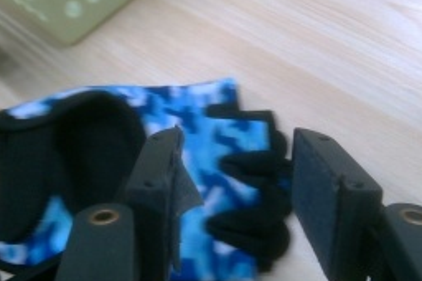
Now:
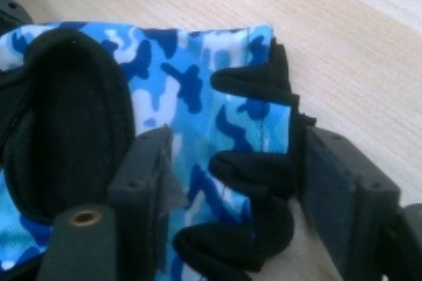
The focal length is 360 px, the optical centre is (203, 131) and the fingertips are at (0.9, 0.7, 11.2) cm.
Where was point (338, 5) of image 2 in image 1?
[302, 81]
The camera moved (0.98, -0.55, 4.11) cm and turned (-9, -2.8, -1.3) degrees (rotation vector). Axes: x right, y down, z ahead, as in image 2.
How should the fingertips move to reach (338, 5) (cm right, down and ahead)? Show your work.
Same point in image 1: (302, 81)
Lens distortion: small
Without the rotation = (302, 81) rotated by (9, 2.8, 1.3) degrees = (327, 23)
Parallax in y = 23 - 5 = 18 px
Pixels from centre = 23 - 131 = -108 px
Depth = (focal length × move down - pixels from centre × move ahead) / parallax = (360 × (-0.55) - (-108) × 4.11) / 18 = (-198 - (-443.88)) / 18 = 245.88 / 18 = 13.7 cm
Right of the camera = (x - centre x) × depth / focal length = (338 - 203) × 13.7 / 360 = 5.1 cm
Down from the camera = (y - centre y) × depth / focal length = (5 - 131) × 13.7 / 360 = -4.8 cm
Offset = (right, down, depth) - fingertips = (5.1, -4.8, 13.7) - (0.9, 0.7, 11.2) = (4.2, -5.5, 2.5) cm
Is that point where the fingertips would close? no
